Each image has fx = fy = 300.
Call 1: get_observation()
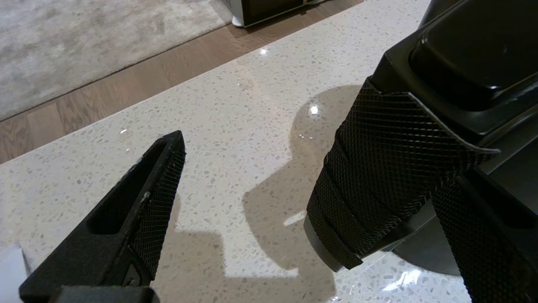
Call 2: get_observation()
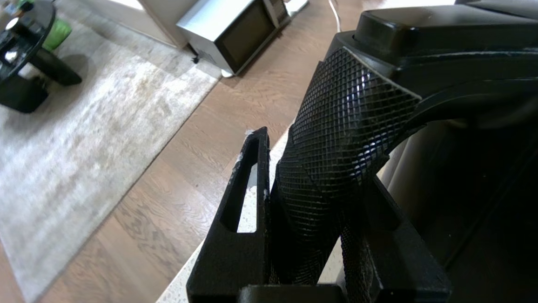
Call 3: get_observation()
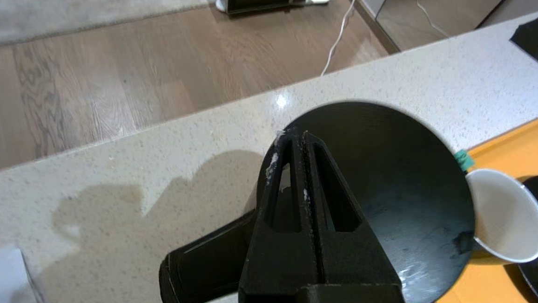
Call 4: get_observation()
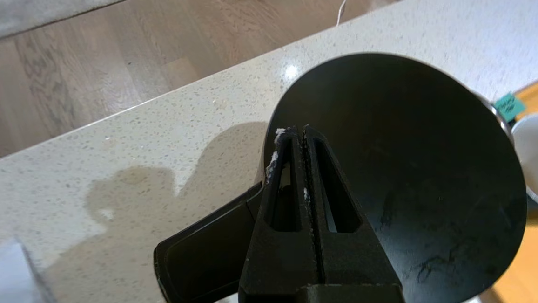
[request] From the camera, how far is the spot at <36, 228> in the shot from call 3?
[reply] It's 29.8 cm away.
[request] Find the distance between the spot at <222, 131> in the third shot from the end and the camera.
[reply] Around 159.6 cm.
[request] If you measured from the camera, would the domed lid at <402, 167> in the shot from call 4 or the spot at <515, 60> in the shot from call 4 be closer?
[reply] The domed lid at <402, 167> in the shot from call 4 is closer to the camera.
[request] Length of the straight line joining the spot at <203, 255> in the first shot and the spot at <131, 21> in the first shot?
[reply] roughly 188.9 cm
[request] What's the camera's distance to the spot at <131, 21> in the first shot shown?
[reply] Close to 173.6 cm.
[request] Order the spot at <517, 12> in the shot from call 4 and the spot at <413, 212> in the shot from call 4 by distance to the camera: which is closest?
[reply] The spot at <413, 212> in the shot from call 4 is closer to the camera.
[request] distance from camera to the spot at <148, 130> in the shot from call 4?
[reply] Close to 32.0 cm.
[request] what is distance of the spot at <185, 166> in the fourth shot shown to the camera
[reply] About 30.8 cm from the camera.
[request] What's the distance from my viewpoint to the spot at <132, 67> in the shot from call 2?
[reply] The depth is 218.9 cm.
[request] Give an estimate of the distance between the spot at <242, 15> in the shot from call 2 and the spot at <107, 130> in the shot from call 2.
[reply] Close to 114.0 cm.
